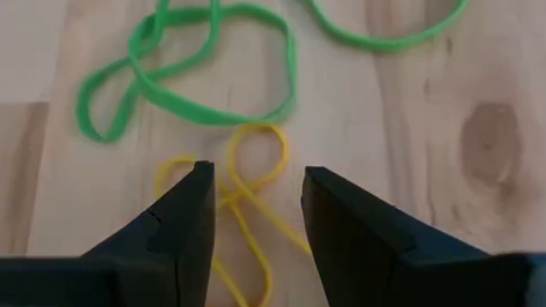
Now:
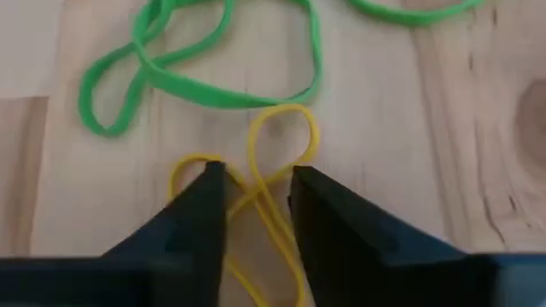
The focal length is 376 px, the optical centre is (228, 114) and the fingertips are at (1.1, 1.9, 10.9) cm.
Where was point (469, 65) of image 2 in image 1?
[425, 88]
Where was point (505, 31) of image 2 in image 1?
[458, 60]
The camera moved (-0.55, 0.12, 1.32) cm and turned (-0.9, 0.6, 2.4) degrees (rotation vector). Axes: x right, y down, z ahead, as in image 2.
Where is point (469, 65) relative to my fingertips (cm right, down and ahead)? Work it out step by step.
Same point in image 1: (425, 88)
Lens distortion: small
Without the rotation = (425, 88) rotated by (0.9, -0.6, -2.4) degrees = (419, 74)
Parallax in x = 419 - 469 = -50 px
Pixels from centre = 419 - 228 = 191 px
Depth = (focal length * move right - pixels from centre * move ahead) / parallax = (376 * (-0.55) - 191 * 1.32) / (-50) = (-206.8 - 252.12) / (-50) = -458.92 / (-50) = 9.2 cm
Right of the camera = (x - centre x) * depth / focal length = (469 - 228) * 9.2 / 376 = 5.9 cm
Down from the camera = (y - centre y) * depth / focal length = (65 - 114) * 9.2 / 376 = -1.2 cm
From the fingertips = (right, down, depth) - fingertips = (5.9, -1.2, 9.2) - (1.1, 1.9, 10.9) = (4.8, -3.1, -1.7) cm
Is that point where the fingertips would close? no
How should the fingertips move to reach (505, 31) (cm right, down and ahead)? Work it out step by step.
Same point in image 1: (458, 60)
Lens distortion: small
Without the rotation = (458, 60) rotated by (0.9, -0.6, -2.4) degrees = (451, 45)
Parallax in x = 451 - 505 = -54 px
Pixels from centre = 451 - 228 = 223 px
Depth = (focal length * move right - pixels from centre * move ahead) / parallax = (376 * (-0.55) - 223 * 1.32) / (-54) = (-206.8 - 294.36) / (-54) = -501.16 / (-54) = 9.3 cm
Right of the camera = (x - centre x) * depth / focal length = (505 - 228) * 9.3 / 376 = 6.9 cm
Down from the camera = (y - centre y) * depth / focal length = (31 - 114) * 9.3 / 376 = -2.1 cm
From the fingertips = (right, down, depth) - fingertips = (6.9, -2.1, 9.3) - (1.1, 1.9, 10.9) = (5.8, -4.0, -1.6) cm
Is that point where the fingertips would close? no
